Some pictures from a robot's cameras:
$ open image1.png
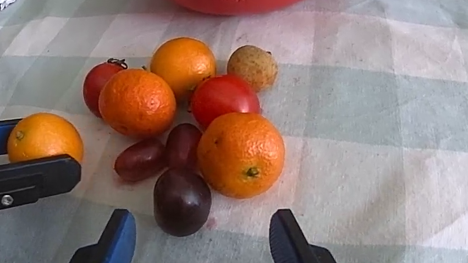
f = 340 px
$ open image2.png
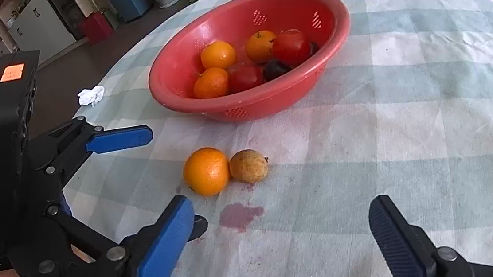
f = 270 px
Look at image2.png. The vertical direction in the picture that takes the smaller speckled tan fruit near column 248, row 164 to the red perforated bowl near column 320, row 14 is up.
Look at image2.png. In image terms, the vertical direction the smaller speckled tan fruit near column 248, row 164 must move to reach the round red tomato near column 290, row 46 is up.
